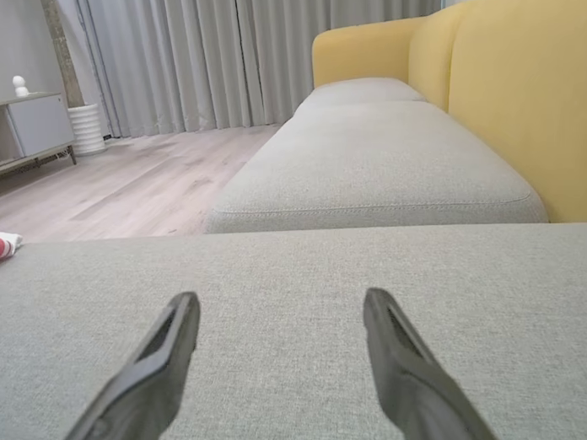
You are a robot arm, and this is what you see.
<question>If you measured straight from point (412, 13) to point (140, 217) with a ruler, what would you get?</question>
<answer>Roughly 9.1 ft</answer>
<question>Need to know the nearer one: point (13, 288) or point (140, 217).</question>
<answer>Point (13, 288)</answer>
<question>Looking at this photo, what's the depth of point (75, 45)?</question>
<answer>Roughly 12.0 ft</answer>
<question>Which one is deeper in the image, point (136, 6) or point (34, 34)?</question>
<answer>Point (136, 6)</answer>
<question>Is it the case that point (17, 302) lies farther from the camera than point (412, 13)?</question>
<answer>No</answer>
